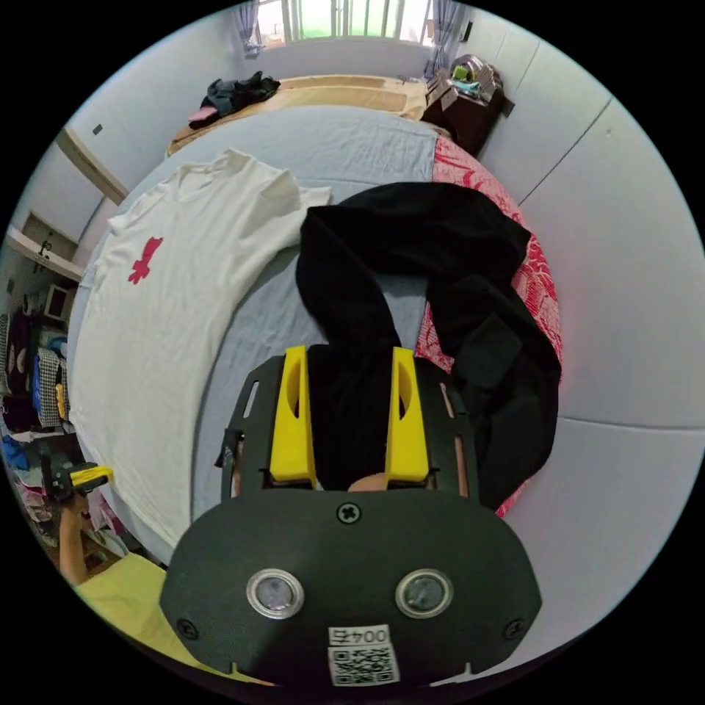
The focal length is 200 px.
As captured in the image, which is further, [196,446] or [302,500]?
[196,446]

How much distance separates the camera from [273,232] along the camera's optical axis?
0.241 metres

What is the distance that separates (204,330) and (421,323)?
282 mm

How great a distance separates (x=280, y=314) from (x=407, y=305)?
15.6 cm

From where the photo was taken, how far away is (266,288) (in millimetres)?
238

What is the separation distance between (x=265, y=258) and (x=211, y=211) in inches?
7.21

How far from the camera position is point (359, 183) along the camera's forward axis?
260 millimetres

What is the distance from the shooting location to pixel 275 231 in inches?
9.49

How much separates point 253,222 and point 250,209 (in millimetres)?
38

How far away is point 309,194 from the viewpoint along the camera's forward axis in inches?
9.71

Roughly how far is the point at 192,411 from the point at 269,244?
0.250 meters

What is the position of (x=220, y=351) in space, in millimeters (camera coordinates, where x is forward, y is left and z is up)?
(230, 171, 8)

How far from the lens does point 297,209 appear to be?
24.6cm

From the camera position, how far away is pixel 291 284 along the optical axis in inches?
9.33

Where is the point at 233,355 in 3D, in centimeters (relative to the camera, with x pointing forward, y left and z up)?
(23.0, 15.1, 0.3)

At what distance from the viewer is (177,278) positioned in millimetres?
236

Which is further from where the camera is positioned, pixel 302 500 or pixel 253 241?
pixel 253 241

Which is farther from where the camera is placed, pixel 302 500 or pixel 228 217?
pixel 228 217

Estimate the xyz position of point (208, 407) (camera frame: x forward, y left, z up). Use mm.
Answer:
(222, 188, -65)

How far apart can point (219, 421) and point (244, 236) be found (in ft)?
0.838

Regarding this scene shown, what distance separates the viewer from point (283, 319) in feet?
0.768
